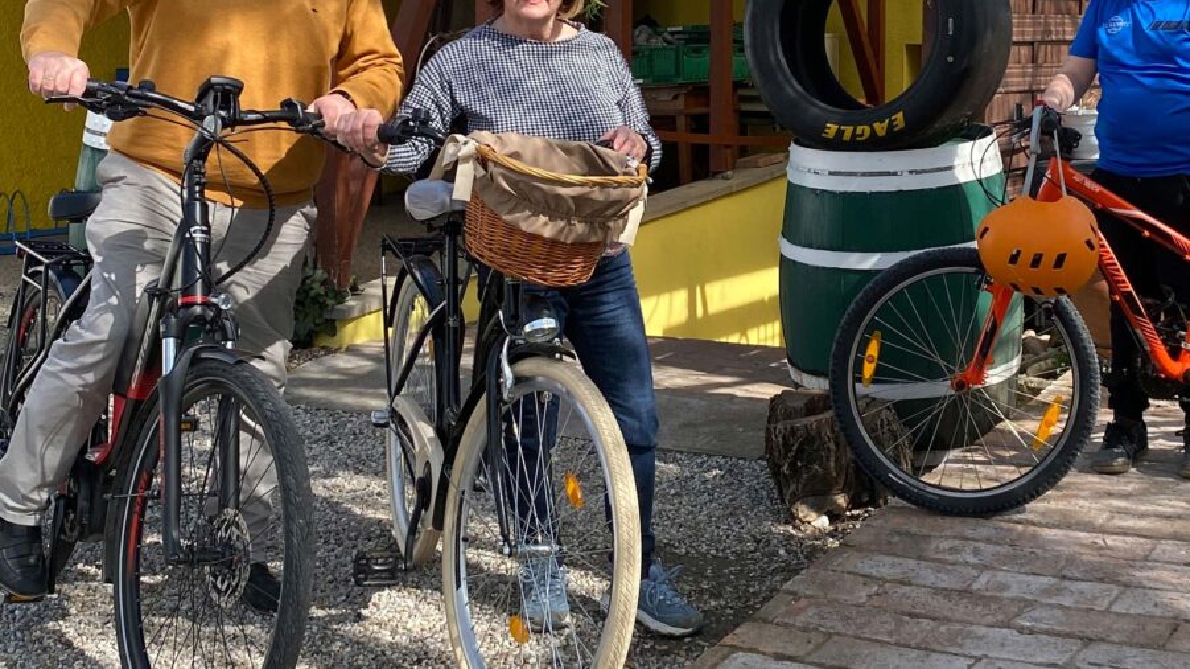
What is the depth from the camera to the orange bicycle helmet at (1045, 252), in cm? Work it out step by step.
Edges: (976, 244), (1098, 244)
Real size across the view ≈ 29.4 cm
Apparent size = 1098 - 976 = 122 px
Focal length ≈ 1570 px
Distance = focal length × real size / apparent size = 1570 × 29.4 / 122 = 378.3 cm
